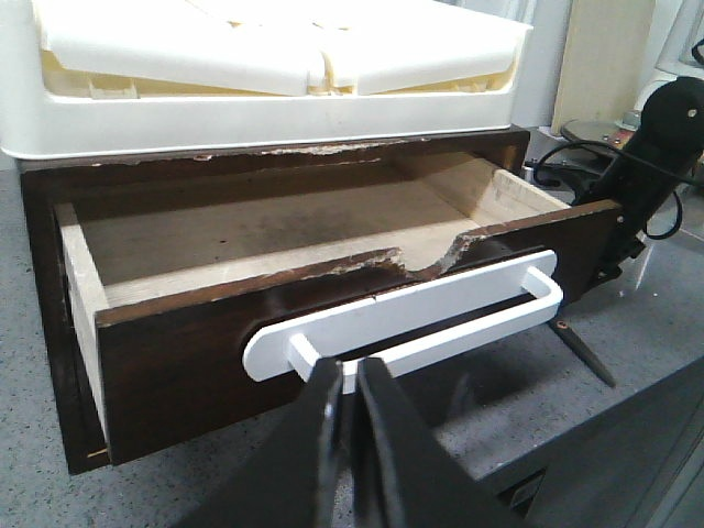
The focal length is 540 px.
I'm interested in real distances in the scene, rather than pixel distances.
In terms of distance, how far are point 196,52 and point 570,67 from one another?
0.981m

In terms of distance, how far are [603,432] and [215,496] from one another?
49.3 cm

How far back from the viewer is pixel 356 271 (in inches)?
9.81

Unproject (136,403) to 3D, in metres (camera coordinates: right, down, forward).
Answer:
(-0.085, 0.063, 0.214)

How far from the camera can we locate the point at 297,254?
0.372 meters

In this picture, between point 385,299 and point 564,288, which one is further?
point 564,288

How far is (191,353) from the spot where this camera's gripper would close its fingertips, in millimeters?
119

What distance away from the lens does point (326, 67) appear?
32.1 centimetres

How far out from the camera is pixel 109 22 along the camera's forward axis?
10.00 inches

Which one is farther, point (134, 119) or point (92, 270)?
point (134, 119)

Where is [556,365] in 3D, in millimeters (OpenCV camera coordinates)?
(187, 114, 502)

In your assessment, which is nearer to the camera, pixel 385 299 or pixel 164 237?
pixel 385 299

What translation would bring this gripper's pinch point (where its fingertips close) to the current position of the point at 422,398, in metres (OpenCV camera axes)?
(0.057, 0.094, 0.324)

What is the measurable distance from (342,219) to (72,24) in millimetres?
231

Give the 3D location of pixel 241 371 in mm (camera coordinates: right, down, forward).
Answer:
(-49, 56, 238)

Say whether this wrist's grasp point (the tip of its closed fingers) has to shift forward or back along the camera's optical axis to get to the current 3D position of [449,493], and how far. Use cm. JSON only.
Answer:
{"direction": "back", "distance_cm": 4.9}

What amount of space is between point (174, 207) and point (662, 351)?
1.581ft

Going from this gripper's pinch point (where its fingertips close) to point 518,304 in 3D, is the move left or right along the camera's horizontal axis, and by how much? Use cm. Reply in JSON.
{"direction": "right", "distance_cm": 10.2}

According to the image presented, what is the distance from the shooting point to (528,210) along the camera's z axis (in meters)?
0.408

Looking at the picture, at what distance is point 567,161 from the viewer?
1015 mm

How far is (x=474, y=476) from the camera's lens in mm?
385

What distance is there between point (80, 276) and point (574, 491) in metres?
0.512

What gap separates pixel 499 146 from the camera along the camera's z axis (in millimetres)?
418

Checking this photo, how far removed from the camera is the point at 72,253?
25.2 centimetres

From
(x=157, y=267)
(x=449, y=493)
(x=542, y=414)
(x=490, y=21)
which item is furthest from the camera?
(x=542, y=414)

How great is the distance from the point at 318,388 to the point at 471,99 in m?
0.329

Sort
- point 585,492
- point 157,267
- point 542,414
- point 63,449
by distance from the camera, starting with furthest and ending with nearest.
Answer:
point 585,492 > point 542,414 > point 63,449 > point 157,267
